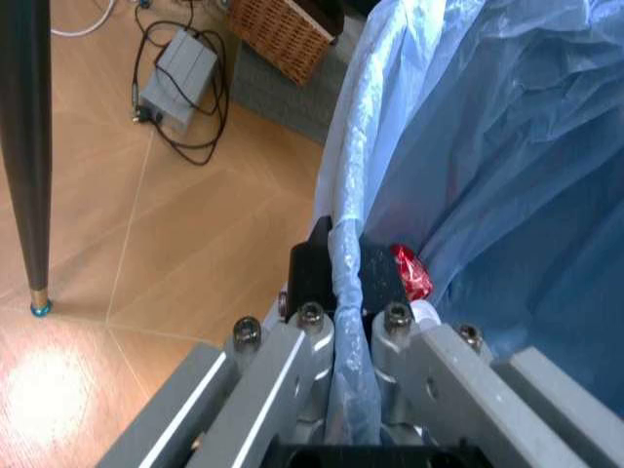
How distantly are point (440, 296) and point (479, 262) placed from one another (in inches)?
1.47

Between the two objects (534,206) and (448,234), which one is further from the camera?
(448,234)

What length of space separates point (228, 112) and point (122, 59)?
0.315 meters

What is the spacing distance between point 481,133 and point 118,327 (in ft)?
2.510

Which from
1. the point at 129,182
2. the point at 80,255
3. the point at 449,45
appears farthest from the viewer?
the point at 129,182

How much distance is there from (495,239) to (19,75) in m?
0.443

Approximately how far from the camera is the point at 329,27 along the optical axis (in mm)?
942

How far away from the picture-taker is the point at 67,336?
65.8cm

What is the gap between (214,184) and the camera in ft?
3.041

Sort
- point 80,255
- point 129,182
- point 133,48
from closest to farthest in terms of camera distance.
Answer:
point 80,255, point 129,182, point 133,48

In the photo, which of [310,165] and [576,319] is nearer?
[576,319]

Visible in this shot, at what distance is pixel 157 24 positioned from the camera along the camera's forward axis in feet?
3.309

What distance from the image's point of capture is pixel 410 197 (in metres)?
0.242

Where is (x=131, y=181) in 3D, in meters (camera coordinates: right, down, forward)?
(-0.467, -0.109, 0.819)

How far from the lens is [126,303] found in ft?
2.389

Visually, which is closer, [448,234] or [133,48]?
[448,234]

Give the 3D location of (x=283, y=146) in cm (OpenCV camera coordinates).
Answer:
(-9.4, -23.5, 109.1)

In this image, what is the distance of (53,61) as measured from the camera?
0.820 metres

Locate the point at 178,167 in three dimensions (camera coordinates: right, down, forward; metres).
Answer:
(-0.372, -0.150, 0.892)

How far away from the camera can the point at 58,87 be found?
80.6 centimetres

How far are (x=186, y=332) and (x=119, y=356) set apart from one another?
143mm

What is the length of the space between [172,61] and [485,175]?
965 millimetres

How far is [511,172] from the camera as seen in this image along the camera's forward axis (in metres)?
0.210
